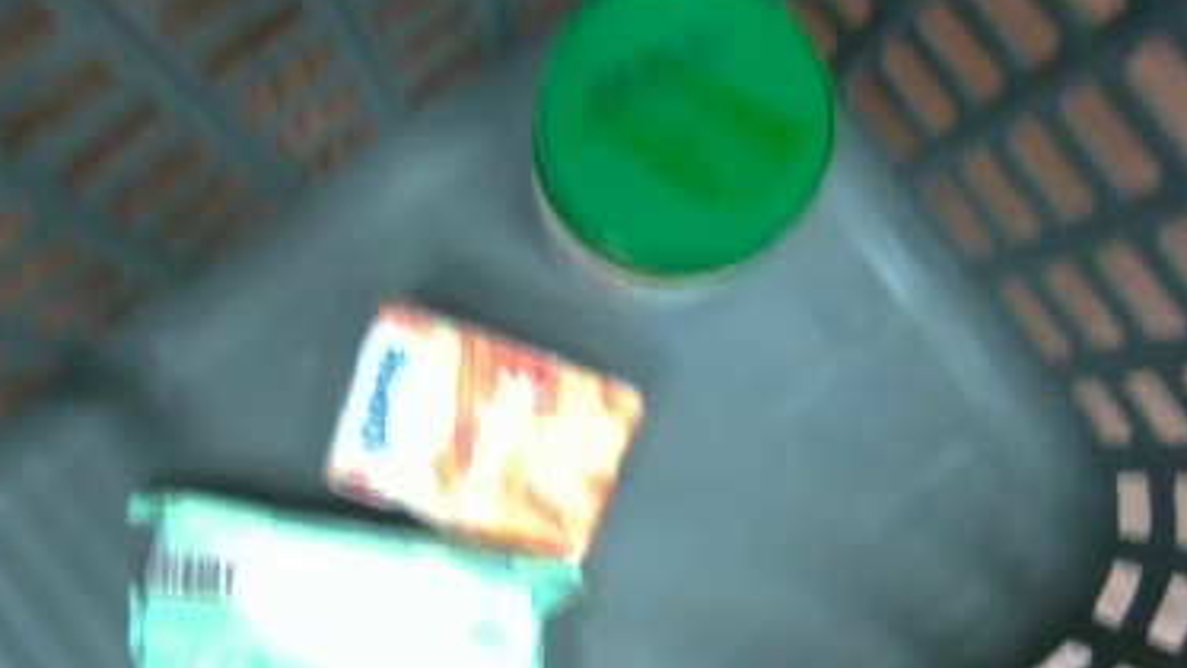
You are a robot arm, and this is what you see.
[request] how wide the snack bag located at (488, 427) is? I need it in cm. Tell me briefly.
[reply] Width-wise, the snack bag located at (488, 427) comes in at 7.3 centimetres.
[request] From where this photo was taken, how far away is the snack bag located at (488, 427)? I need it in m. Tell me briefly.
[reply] The camera is separated from the snack bag located at (488, 427) by 0.274 metres.
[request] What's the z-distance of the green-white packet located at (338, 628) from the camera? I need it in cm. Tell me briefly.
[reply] The estimated depth of the green-white packet located at (338, 628) from the camera is 27.4 centimetres.
